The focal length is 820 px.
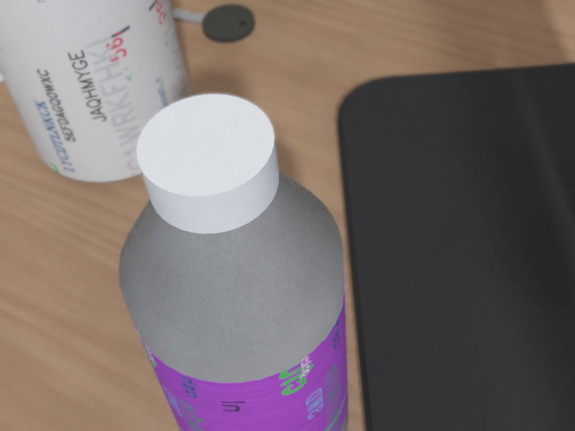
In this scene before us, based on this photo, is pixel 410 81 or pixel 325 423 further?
pixel 410 81

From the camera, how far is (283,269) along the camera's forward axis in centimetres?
19.0

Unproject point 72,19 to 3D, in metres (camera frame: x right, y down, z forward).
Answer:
(-0.075, -0.069, 0.286)

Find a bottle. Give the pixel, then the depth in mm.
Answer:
(235,276), 185 mm

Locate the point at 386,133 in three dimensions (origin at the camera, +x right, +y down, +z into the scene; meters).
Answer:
(0.043, -0.035, 0.352)

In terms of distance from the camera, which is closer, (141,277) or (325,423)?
(141,277)

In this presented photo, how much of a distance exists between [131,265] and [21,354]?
132 mm

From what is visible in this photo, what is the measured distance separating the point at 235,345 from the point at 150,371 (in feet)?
0.390

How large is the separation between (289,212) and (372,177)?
0.495 ft

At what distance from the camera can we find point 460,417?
271 millimetres

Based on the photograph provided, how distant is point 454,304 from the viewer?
298 mm

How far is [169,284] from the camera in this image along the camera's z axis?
0.190 metres

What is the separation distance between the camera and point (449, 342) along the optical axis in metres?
0.289

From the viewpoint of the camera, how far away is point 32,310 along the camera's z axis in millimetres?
322

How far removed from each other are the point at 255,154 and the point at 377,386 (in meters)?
0.134

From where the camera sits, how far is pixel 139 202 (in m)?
0.351

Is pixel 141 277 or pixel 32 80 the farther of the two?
pixel 32 80

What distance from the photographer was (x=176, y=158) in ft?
0.574
